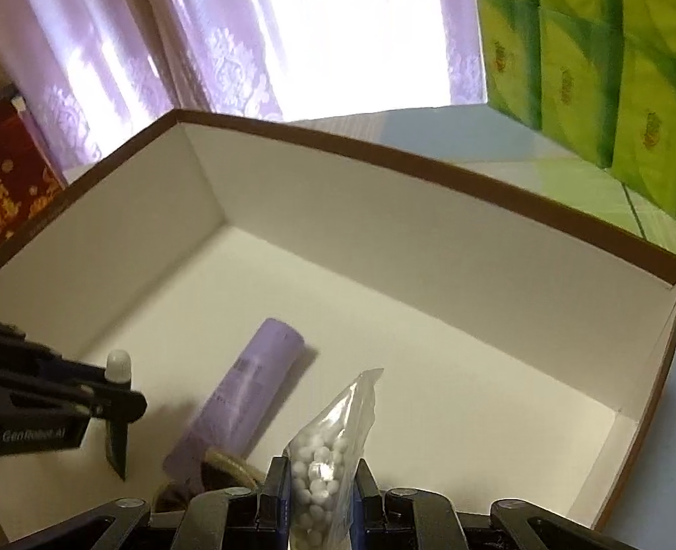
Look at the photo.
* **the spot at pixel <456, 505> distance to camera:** 22.0 centimeters.
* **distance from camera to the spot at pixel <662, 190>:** 32.9 centimeters.
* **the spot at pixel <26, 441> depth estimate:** 16.0 centimeters.
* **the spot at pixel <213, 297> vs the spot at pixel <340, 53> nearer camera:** The spot at pixel <213, 297>.
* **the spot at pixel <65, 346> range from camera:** 32.4 centimeters.
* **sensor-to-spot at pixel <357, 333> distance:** 30.8 centimeters.
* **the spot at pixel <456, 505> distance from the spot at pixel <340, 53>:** 128.7 centimeters.
